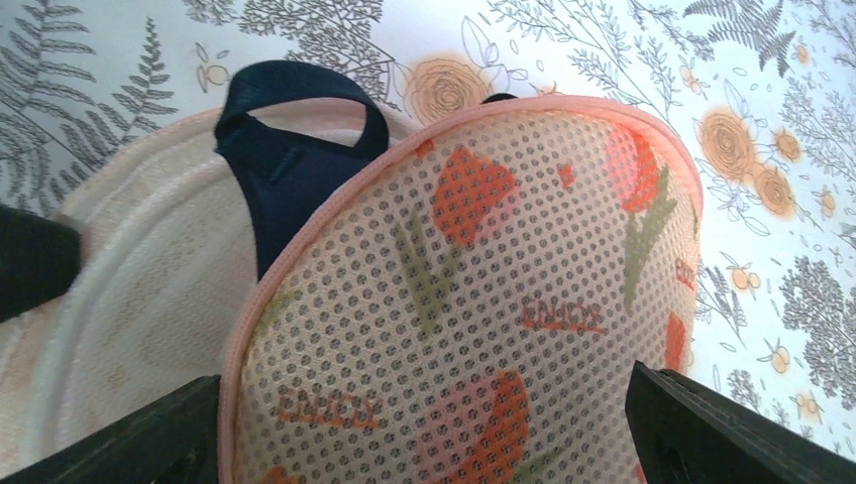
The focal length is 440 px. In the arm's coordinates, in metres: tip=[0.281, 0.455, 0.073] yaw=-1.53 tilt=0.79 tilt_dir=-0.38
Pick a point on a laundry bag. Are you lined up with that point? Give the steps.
Laundry bag: pixel (467, 296)
Spot straight below the gripper: (438, 399)
Error right in the image ≈ 0.004 m
Error up in the image ≈ 0.022 m
Image right, in the arm's axes = (cos(yaw), sin(yaw)) = (cos(-1.53), sin(-1.53)) = (0.041, -0.999)
Image up, in the arm's axes = (-sin(yaw), cos(yaw)) = (0.999, 0.041)
Move = error right * image right + error up * image up = 0.004 * (0.041, -0.999) + 0.022 * (0.999, 0.041) = (0.022, -0.003) m
New position = tip + move = (0.281, 0.455) + (0.022, -0.003) = (0.303, 0.452) m
Distance to move = sqrt(0.022^2 + (-0.003)^2) = 0.022 m
Lined up (within 0.02 m)? 0.022 >= 0.02, so no
